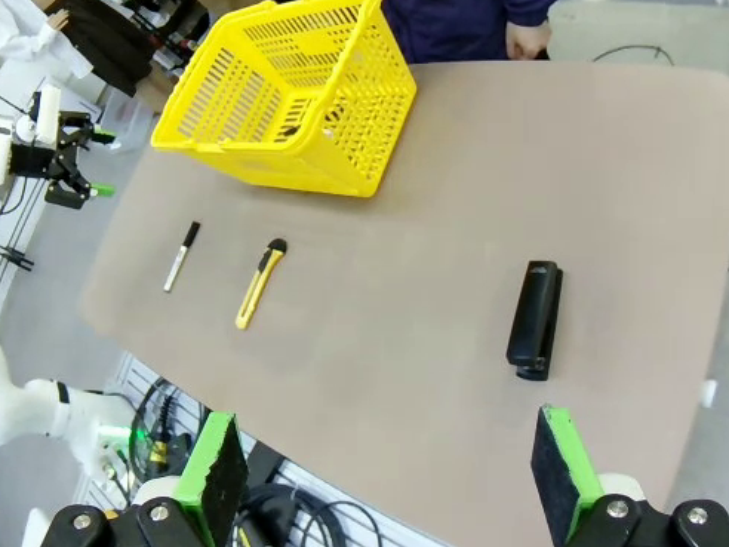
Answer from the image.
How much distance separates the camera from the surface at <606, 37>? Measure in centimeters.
165 cm
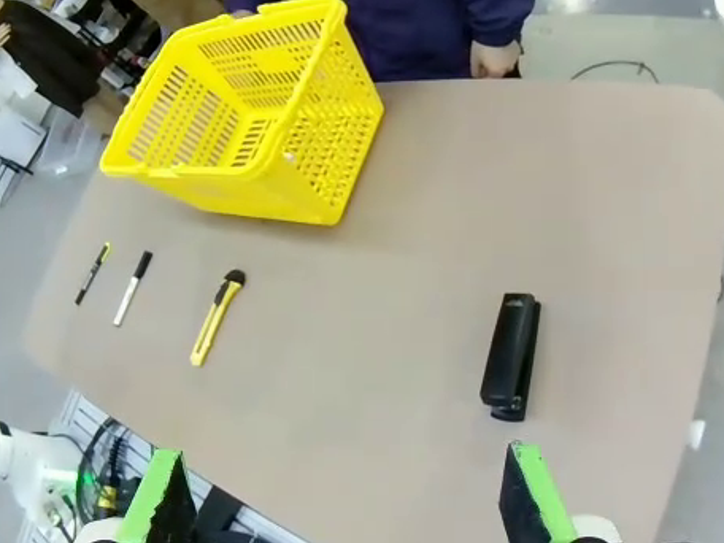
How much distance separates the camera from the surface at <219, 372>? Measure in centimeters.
74 cm
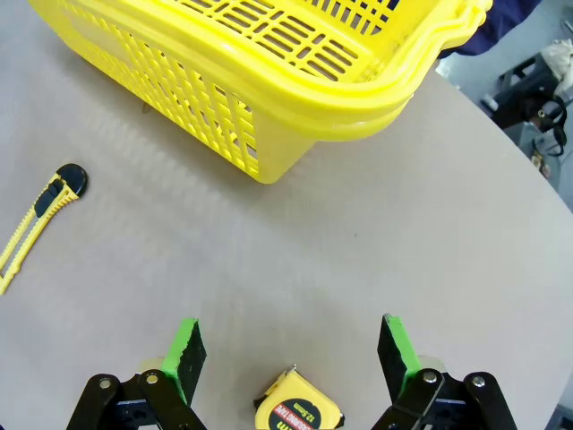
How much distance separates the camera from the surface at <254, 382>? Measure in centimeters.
23 cm
